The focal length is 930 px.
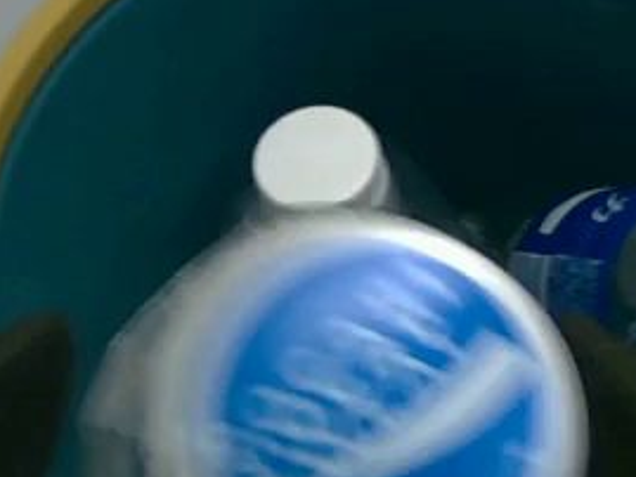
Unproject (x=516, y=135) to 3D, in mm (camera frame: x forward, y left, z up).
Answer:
(366, -79, 41)

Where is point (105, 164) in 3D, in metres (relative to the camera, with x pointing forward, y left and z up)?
(0.295, 0.067, 0.024)

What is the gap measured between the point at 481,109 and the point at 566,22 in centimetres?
5.9

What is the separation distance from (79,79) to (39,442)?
159 mm

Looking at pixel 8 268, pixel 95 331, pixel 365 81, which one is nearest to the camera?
pixel 8 268

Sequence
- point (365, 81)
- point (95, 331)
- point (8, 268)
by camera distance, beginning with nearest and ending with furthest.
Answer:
point (8, 268)
point (95, 331)
point (365, 81)

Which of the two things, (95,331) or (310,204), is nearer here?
(310,204)

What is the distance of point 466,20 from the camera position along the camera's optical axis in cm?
32.4

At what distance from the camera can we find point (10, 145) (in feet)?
0.849

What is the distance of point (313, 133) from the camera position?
27.9 cm

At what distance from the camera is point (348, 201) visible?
0.269m

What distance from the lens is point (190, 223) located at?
1.120 ft

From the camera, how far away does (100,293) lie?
29.9 cm

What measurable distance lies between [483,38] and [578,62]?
35 mm

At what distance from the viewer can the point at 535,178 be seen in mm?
384

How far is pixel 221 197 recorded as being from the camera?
0.350m

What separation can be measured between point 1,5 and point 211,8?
0.109m

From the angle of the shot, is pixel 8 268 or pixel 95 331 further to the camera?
pixel 95 331

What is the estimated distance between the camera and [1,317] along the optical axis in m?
0.243

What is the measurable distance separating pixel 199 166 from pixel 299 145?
0.220 ft

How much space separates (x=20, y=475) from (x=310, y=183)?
15.3 cm

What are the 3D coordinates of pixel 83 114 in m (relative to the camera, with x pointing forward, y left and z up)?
(0.282, 0.071, 0.038)
